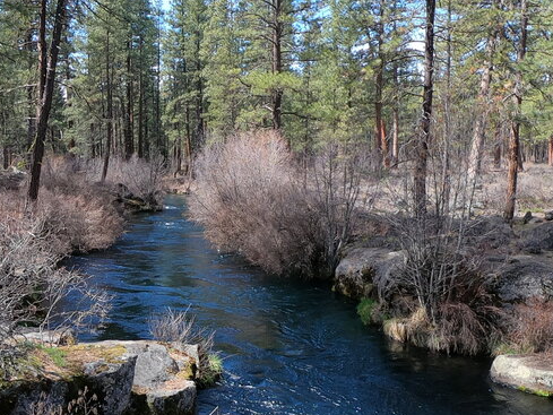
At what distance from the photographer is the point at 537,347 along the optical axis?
9913mm

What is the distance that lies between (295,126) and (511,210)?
750 inches

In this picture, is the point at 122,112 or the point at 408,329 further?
the point at 122,112

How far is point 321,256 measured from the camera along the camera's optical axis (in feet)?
52.4

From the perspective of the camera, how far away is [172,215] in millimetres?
28186

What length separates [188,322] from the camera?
10.3 meters

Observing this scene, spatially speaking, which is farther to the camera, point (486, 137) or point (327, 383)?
point (486, 137)

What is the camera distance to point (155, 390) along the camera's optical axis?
6.50 m

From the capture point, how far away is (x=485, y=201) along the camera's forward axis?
20.3 metres

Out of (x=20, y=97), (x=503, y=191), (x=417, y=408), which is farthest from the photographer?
(x=20, y=97)

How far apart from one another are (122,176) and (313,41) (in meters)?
13.0

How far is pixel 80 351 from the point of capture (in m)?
5.89

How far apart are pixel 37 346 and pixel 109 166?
27320 mm

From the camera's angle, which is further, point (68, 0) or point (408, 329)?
point (68, 0)

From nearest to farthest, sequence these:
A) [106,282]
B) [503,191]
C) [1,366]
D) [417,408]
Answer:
[1,366]
[417,408]
[106,282]
[503,191]

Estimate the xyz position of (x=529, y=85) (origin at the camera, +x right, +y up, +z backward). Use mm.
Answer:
(8309, 4017, -17908)

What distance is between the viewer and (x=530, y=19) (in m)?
19.3

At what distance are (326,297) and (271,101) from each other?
1357cm

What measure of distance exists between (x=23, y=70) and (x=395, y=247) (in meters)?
23.6

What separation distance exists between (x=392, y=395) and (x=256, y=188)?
1003 cm

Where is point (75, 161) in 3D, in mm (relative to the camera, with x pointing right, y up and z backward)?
(-10752, 2470, -27943)

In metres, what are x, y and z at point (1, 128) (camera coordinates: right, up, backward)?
(-20.36, 5.86, -38.55)

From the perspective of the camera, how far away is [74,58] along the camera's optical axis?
33745 millimetres
